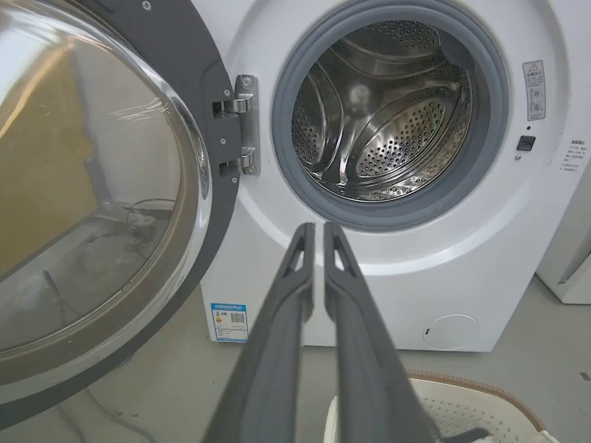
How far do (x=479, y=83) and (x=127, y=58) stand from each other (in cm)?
41.4

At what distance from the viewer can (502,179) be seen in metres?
0.434

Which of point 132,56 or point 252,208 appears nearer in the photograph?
point 132,56

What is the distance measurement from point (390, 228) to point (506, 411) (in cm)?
32.0

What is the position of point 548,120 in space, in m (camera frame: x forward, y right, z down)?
(0.380, 0.357, -0.144)

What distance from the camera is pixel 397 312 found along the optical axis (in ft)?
1.865

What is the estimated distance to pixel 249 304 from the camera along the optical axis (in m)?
0.585

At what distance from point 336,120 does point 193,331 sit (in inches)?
24.47

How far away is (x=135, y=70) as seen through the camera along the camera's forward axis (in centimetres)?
27.3

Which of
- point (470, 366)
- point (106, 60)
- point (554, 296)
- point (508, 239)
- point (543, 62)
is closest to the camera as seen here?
point (106, 60)

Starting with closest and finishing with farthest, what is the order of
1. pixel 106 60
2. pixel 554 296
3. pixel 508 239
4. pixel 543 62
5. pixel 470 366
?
pixel 106 60, pixel 543 62, pixel 508 239, pixel 470 366, pixel 554 296

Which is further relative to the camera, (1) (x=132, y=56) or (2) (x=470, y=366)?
(2) (x=470, y=366)

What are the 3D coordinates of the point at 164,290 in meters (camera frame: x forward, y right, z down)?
(0.368, -0.153, 0.081)

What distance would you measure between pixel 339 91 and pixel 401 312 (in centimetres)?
54.2

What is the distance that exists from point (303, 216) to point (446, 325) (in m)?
0.368

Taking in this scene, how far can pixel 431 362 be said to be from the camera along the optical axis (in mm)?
627

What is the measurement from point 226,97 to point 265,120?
7.6 cm

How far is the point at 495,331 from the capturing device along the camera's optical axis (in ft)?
1.896

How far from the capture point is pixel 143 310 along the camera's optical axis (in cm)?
35.6

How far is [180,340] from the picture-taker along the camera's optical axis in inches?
27.32

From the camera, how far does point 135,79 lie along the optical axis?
0.280m

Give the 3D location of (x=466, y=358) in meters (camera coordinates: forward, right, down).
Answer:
(0.634, 0.380, 0.307)
